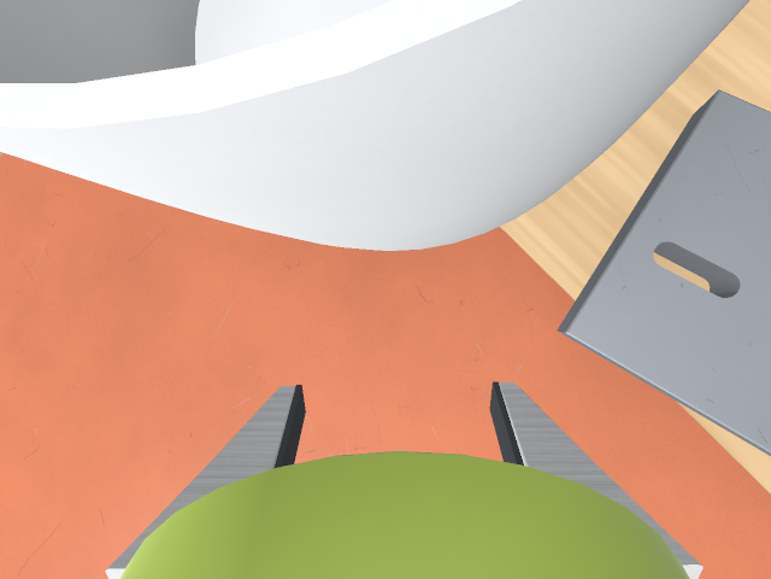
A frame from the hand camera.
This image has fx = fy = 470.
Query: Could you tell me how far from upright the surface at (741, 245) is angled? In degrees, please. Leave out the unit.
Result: 90
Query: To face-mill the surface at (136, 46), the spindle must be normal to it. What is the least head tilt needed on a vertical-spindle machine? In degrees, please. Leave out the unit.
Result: 85
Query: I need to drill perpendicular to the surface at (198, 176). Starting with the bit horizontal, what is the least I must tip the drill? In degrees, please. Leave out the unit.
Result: 0
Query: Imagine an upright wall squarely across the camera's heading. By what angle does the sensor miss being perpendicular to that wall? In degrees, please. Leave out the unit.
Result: 13
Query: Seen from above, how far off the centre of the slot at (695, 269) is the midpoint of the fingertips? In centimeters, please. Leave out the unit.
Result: 9
